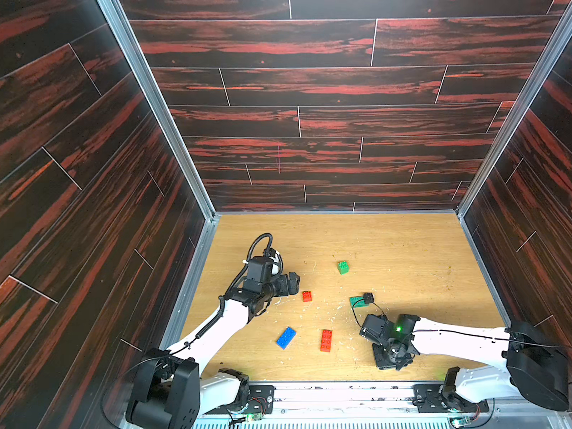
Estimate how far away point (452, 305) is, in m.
0.937
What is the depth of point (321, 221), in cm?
120.1
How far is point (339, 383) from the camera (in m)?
0.789
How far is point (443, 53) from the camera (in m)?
0.755
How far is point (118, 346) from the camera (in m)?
0.712
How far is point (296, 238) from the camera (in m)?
1.135
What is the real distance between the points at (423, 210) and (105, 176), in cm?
115.8
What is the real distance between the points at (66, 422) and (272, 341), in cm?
49.0
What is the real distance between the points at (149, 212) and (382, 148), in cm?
83.0
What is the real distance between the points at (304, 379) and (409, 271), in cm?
54.6
